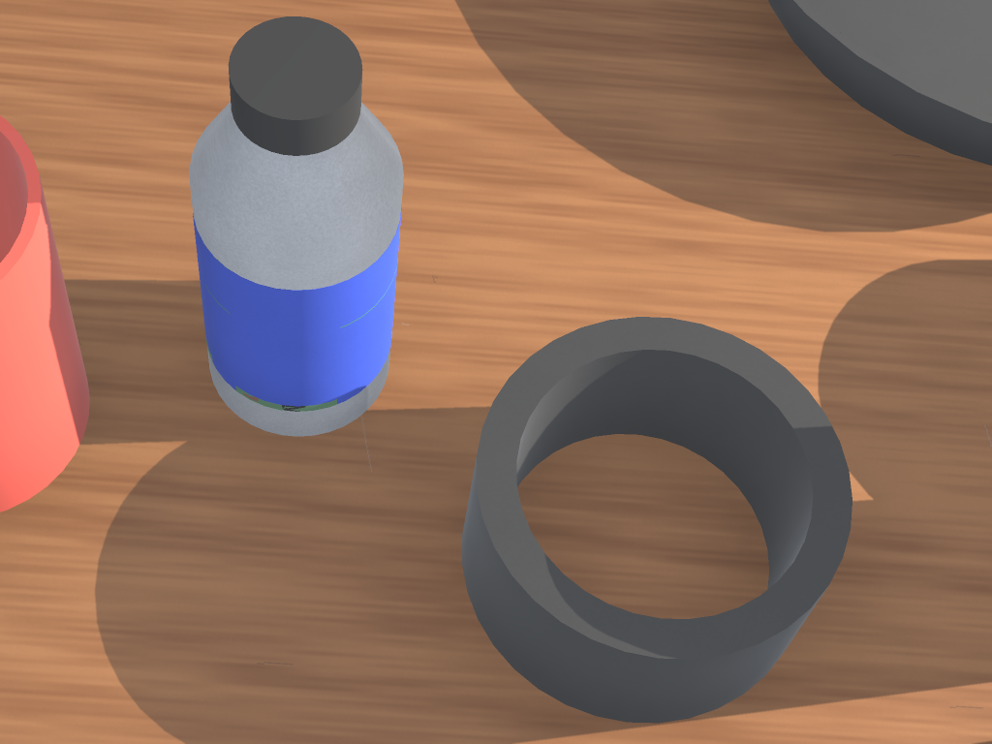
Could you estimate how far the spot at pixel (641, 396) is from the camera? No need to be exact. Don't use digits. -> Four hundred seventy-one millimetres
At what distance from the camera does the bottle at (296, 232) appear? No need to be exact. Don't use digits. -> Three hundred ninety-nine millimetres
the depth at the spot at pixel (243, 65)? No need to be exact. Don't use digits. -> Three hundred eighty-one millimetres
What is the depth value of the spot at pixel (510, 641)? No need to be exact. Don't use digits. -> Four hundred forty-two millimetres
Range to the spot at pixel (655, 398)? No need to be exact. Don't use digits. -> Four hundred seventy-two millimetres
Taking depth into account, what's the distance between the bottle at (296, 232) and the spot at pixel (655, 398)? No need to be exact. Don't use digits. -> One hundred twenty-four millimetres
